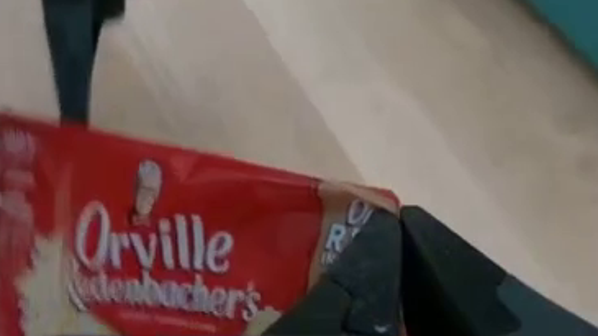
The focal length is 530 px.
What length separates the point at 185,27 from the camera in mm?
289

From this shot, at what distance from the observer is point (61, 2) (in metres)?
0.178

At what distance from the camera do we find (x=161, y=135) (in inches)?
9.98

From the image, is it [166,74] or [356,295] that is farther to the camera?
[166,74]

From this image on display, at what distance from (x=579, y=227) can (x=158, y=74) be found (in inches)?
8.34

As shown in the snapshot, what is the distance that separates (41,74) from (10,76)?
0.015 meters

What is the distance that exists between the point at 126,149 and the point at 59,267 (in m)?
0.037

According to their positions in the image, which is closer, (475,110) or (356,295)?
(356,295)

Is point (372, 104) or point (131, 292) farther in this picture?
point (372, 104)

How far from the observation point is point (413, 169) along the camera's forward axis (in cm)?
24.0

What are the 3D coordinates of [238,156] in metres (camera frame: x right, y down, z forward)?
(-0.027, -0.005, 0.246)

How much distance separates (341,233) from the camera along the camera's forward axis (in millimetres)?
122

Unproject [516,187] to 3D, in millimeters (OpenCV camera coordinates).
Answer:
(98, 9, 233)

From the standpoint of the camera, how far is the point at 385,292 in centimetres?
6.9

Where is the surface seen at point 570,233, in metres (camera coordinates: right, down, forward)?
(0.117, 0.028, 0.221)

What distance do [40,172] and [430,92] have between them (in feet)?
0.594

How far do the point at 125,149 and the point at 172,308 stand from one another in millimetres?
42

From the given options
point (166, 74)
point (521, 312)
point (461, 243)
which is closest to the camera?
point (521, 312)

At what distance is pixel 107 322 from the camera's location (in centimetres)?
14.1

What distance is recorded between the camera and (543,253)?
217 millimetres

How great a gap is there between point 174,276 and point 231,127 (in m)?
0.127

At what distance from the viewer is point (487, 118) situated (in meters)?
0.253

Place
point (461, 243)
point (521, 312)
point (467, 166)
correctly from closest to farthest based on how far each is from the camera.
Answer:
point (521, 312) < point (461, 243) < point (467, 166)
